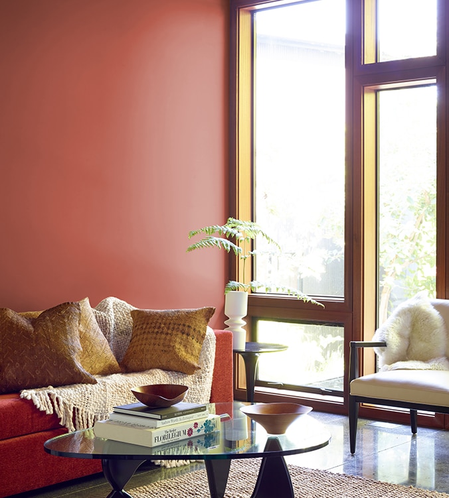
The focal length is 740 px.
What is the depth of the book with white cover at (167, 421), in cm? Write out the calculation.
Edges: (108, 419), (207, 417)
Actual size: about 35.2 cm
Apparent size = sqrt((207 - 108)^2 + (419 - 417)^2) = 99 px
Depth = focal length * actual size / apparent size = 740 * 35.2 / 99 = 263.1 cm
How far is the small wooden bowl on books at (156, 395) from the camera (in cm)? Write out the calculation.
Edges: (131, 390), (188, 390)
Actual size: about 21.4 cm
Apparent size = 188 - 131 = 57 px
Depth = focal length * actual size / apparent size = 740 * 21.4 / 57 = 277.8 cm
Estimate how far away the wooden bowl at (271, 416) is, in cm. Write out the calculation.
Edges: (239, 409), (312, 409)
Actual size: about 26.0 cm
Apparent size = 312 - 239 = 73 px
Depth = focal length * actual size / apparent size = 740 * 26.0 / 73 = 263.6 cm
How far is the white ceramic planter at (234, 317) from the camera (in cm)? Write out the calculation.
Edges: (237, 290), (234, 350)
Actual size: about 39.1 cm
Apparent size = sqrt((237 - 234)^2 + (350 - 290)^2) = 60 px
Depth = focal length * actual size / apparent size = 740 * 39.1 / 60 = 482.2 cm
